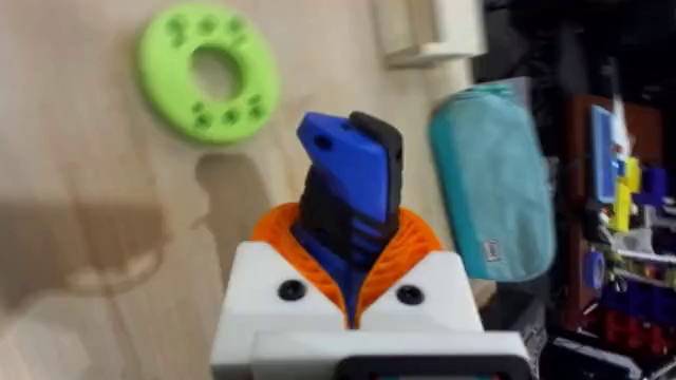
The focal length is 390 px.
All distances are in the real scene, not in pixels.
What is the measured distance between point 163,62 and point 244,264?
134mm

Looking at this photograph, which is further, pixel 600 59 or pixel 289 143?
pixel 600 59

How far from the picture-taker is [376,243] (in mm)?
162

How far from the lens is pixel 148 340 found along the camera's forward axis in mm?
232

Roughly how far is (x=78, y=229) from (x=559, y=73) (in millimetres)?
2335

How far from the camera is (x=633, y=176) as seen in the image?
1503 mm

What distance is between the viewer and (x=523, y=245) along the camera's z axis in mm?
441

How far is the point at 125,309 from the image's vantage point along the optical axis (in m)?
0.222

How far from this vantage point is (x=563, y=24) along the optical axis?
6.949ft

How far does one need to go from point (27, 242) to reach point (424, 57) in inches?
12.80

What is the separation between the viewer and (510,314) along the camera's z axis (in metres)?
0.492

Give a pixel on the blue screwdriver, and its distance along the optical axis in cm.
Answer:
[349, 181], 15.4 cm

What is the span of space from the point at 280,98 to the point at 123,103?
0.110 m

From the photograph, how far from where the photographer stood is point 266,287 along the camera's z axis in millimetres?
148

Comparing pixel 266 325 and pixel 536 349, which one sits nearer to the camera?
pixel 266 325

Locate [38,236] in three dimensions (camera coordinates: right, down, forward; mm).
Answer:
(-154, 27, 195)

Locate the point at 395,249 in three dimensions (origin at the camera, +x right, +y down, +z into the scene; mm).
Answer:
(22, 27, 157)
